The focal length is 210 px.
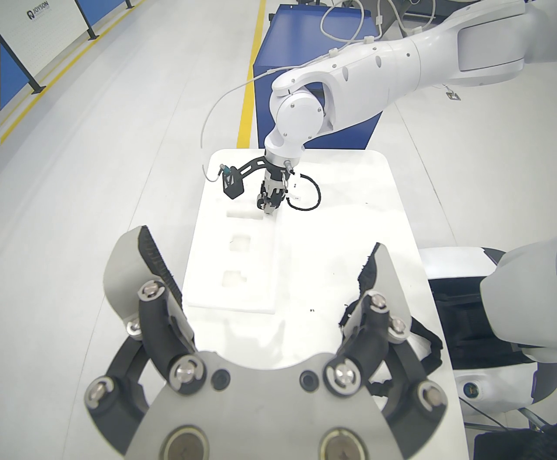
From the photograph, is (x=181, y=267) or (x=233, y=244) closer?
(x=233, y=244)

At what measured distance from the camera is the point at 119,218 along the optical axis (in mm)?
1327

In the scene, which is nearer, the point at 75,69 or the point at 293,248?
the point at 293,248

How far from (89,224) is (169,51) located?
8.069ft

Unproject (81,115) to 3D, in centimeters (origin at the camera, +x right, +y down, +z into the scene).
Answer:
(-180.1, -115.6, 188.6)

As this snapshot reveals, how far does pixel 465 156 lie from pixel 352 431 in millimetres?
2252

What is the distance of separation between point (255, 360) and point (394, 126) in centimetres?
205.9

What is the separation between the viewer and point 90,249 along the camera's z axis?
1.231 metres

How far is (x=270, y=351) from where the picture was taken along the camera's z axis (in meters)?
0.431

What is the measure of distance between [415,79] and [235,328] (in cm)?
55.1

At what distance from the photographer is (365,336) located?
72mm

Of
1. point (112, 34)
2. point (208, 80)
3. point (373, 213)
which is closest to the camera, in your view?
point (373, 213)

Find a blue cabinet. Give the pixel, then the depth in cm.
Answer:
(290,43), 67.0 cm

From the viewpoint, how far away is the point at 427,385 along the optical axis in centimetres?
6.2

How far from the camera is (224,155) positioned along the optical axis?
71.5 cm

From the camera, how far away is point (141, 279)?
8.9cm

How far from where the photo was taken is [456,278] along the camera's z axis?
740 mm

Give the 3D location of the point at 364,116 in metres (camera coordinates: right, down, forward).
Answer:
(0.159, -0.193, 0.332)
